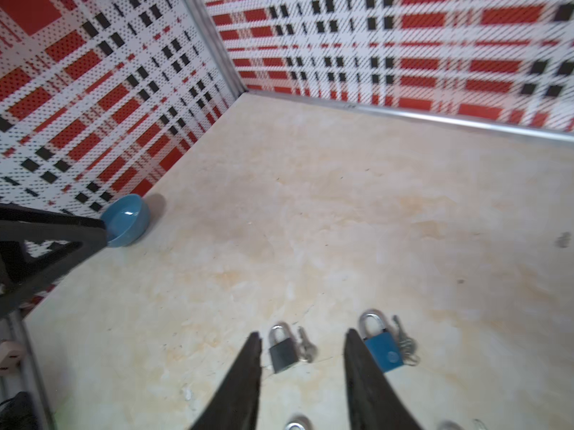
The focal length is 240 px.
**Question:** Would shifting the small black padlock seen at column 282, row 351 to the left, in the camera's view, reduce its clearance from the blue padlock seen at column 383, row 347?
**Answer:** no

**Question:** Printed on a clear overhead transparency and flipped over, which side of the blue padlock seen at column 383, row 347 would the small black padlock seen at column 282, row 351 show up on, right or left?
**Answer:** right

